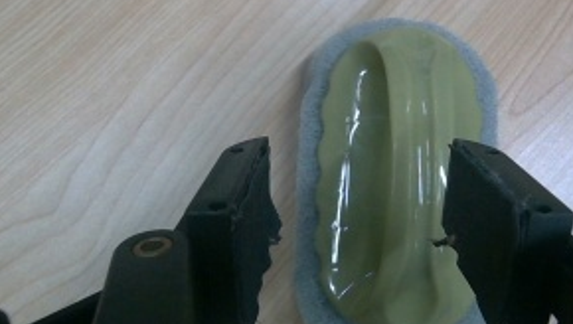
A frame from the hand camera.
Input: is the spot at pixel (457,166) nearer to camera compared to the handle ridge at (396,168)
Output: Yes.
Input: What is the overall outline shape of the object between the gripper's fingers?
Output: A rounded, elongated oval
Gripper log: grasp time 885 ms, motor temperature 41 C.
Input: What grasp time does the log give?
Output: 885 ms
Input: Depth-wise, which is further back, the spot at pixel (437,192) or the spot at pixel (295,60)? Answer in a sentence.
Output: The spot at pixel (295,60) is farther.
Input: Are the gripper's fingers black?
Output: Yes, they are black
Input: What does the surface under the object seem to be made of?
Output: Light wood or wood-look material
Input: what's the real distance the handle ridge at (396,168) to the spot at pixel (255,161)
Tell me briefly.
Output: Close to 2.1 in.
